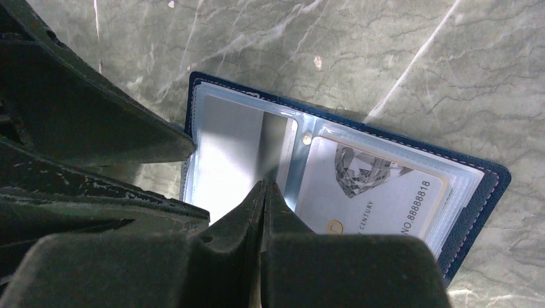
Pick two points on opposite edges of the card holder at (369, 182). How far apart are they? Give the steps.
Actual size ≈ 14.5 cm
Edge pixels: (197, 144), (481, 228)
Apparent size = √((481 - 197)² + (228 - 144)²) = 296 px
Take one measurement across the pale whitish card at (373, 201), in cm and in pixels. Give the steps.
Actual size ≈ 5.6 cm
Edge pixels: (303, 180), (430, 219)
Apparent size = √((430 - 303)² + (219 - 180)²) = 133 px
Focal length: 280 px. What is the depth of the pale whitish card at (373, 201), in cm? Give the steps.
Distance = focal length × actual size / apparent size = 280 × 5.6 / 133 = 11.8 cm
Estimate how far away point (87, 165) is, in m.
0.147
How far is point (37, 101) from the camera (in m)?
0.118
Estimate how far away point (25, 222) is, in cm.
8.6
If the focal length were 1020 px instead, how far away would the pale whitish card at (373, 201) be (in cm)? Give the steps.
Distance = focal length × actual size / apparent size = 1020 × 5.6 / 133 = 42.9 cm
